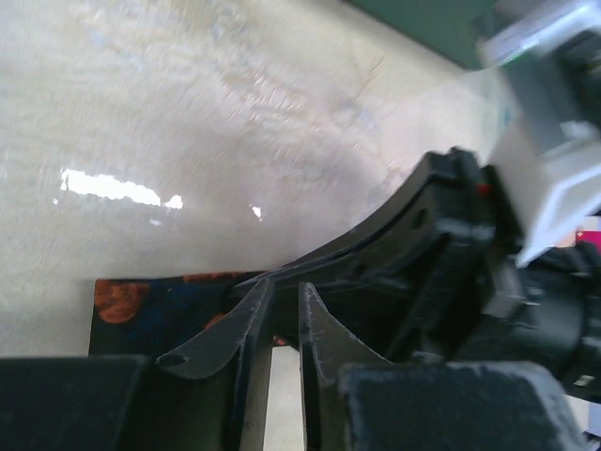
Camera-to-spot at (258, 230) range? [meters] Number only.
0.211
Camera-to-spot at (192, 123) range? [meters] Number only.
0.186
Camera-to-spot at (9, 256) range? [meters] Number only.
0.141
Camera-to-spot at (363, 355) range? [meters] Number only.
0.075
